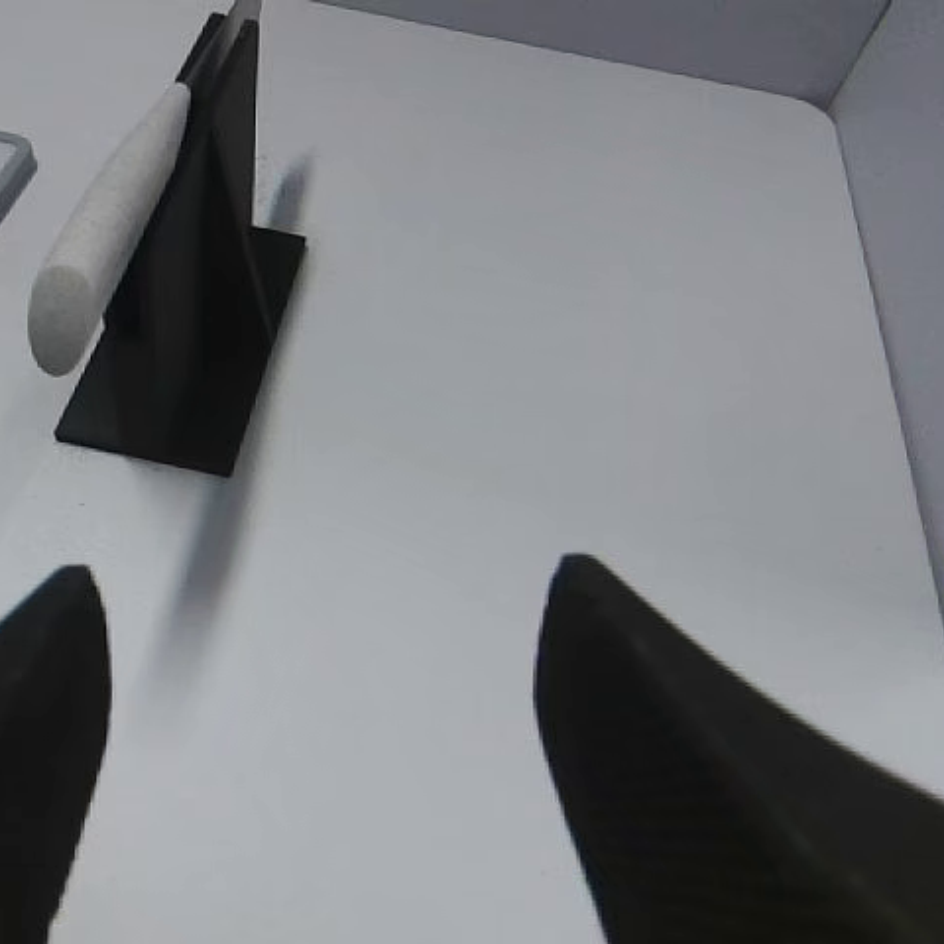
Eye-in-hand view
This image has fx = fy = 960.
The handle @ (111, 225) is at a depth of 11.4 inches.
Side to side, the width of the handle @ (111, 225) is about 0.8 inches.
